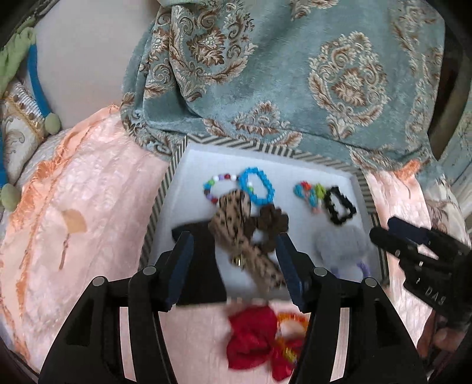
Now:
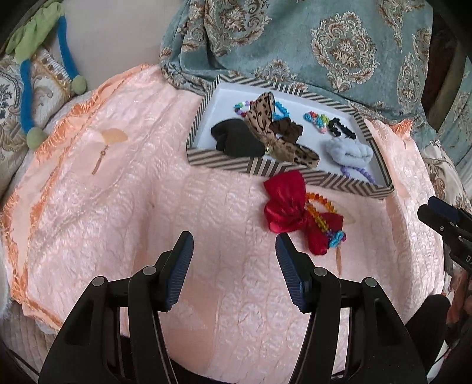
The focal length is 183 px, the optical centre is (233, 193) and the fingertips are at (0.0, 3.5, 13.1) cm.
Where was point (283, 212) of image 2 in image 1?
[249, 350]
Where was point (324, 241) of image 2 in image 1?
[290, 369]
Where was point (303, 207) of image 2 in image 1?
[272, 340]
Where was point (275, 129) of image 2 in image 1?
[252, 227]
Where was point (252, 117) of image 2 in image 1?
[220, 223]
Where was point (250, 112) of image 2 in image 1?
[218, 213]
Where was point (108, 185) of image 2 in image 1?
[75, 292]
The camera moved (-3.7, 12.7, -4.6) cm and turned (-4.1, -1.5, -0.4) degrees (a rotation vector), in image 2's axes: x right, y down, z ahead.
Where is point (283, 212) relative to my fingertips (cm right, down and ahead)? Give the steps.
Same point in image 1: (249, 350)
Lens distortion: too large to triangulate
Depth by eye ≈ 18.8 cm
Right of the camera ≈ 5.3 cm
Down from the camera ≈ 2.0 cm
From the fingertips = (right, down, depth) - fingertips = (5.3, 2.0, 18.8) - (0.0, 3.5, 13.1) = (5.3, -1.5, 5.7) cm
Would closing now pinch that exact spot? no
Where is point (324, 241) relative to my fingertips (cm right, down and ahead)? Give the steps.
Same point in image 1: (290, 369)
Lens distortion: too large to triangulate
Depth by eye ≈ 17.5 cm
Right of the camera ≈ 9.8 cm
Down from the camera ≈ 5.1 cm
From the fingertips = (right, down, depth) - fingertips = (9.8, 5.1, 17.5) - (0.0, 3.5, 13.1) = (9.8, 1.6, 4.4) cm
Would closing now pinch that exact spot? no
